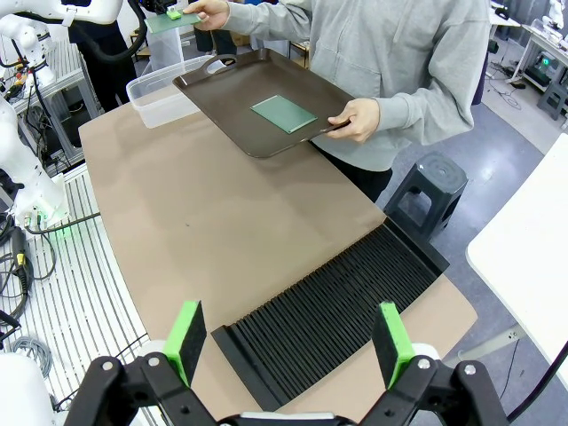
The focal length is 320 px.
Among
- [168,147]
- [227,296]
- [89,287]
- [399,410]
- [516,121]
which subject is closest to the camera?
[399,410]

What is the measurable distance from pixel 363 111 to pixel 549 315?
0.681 m

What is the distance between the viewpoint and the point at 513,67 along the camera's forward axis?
3246 millimetres

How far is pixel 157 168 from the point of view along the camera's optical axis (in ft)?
2.696

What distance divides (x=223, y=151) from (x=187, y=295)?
1.379 ft

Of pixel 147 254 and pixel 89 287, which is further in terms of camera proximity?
pixel 89 287

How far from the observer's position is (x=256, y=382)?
48.7 centimetres

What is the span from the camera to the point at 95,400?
6.8cm

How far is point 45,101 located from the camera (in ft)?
4.641

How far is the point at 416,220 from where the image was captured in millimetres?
1733

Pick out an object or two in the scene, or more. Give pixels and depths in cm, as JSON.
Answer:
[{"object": "rack", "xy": [338, 301], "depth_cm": 60.4}]

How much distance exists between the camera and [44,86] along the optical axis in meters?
1.352

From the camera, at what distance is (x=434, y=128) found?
611 mm

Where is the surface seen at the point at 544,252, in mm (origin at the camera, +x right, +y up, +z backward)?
(732, -92, -677)

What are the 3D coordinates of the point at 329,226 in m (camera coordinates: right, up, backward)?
(0.105, -0.016, -0.728)

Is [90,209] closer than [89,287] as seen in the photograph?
No

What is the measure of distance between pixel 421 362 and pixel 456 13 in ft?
2.175

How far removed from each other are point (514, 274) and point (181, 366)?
2.693 ft
